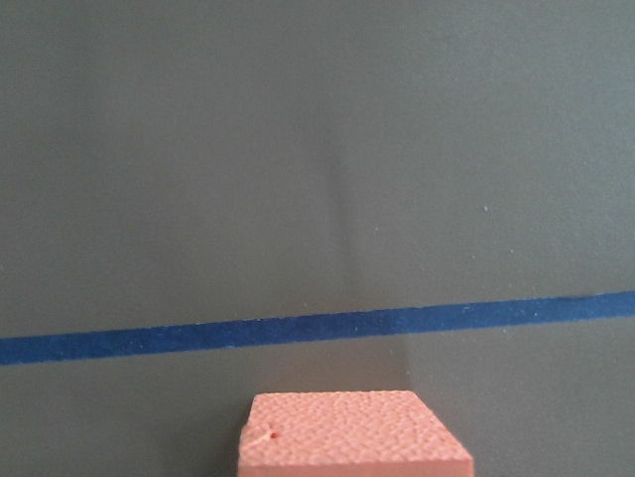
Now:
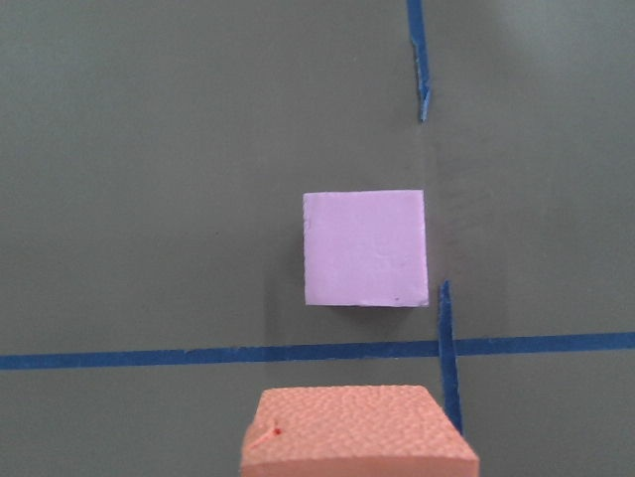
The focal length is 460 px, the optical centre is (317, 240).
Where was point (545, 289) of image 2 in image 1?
out of view
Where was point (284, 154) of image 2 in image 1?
out of view
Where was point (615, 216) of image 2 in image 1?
[57, 149]
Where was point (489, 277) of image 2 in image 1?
out of view
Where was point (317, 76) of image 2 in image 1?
out of view
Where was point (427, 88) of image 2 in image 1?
out of view
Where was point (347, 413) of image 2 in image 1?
moved
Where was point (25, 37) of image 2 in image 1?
out of view
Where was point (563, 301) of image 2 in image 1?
out of view
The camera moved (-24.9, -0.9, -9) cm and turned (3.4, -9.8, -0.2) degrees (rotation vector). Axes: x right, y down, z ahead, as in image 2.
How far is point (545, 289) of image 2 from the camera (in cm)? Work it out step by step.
In image 1: out of view, so can't triangulate
Depth by eye ≈ 28.1 cm
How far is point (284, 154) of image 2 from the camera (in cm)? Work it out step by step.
In image 1: out of view, so can't triangulate
Depth by eye ≈ 30.9 cm
